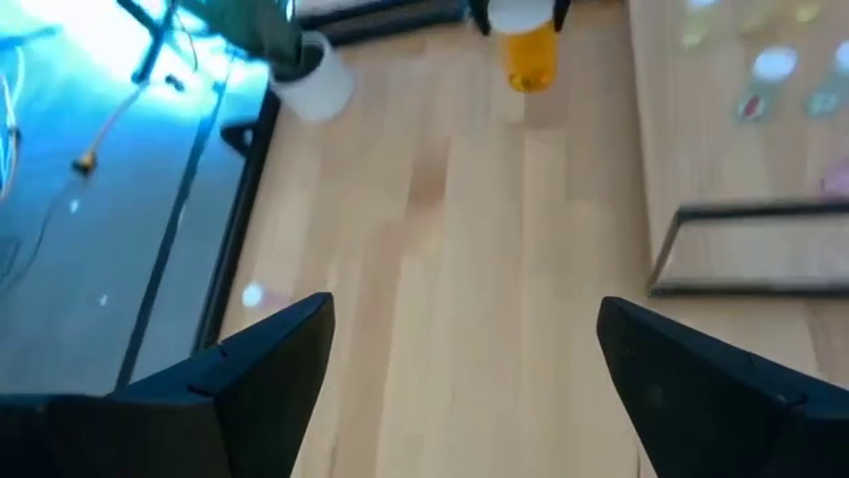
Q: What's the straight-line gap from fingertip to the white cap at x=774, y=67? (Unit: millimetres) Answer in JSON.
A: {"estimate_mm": 381}
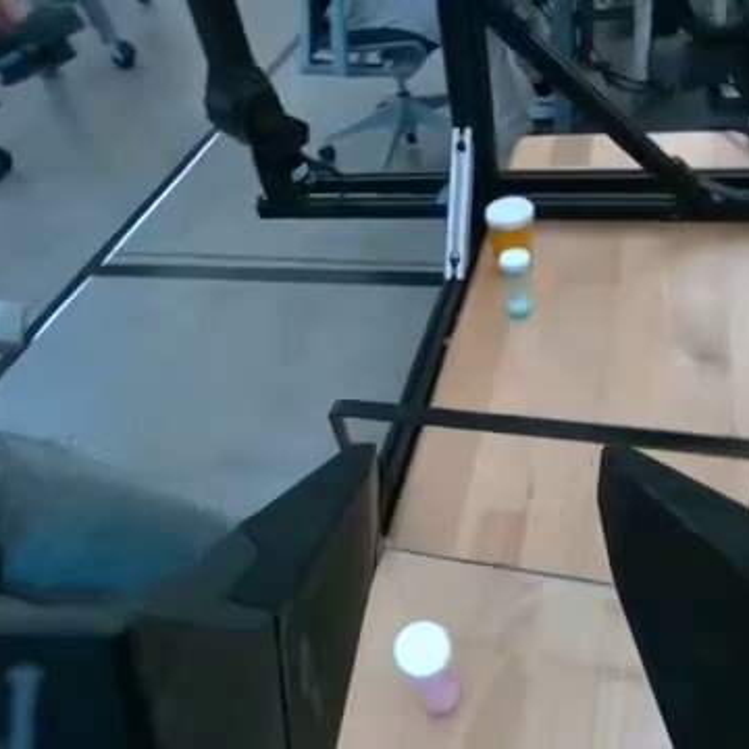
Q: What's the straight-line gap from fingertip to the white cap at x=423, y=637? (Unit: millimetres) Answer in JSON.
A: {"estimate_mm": 237}
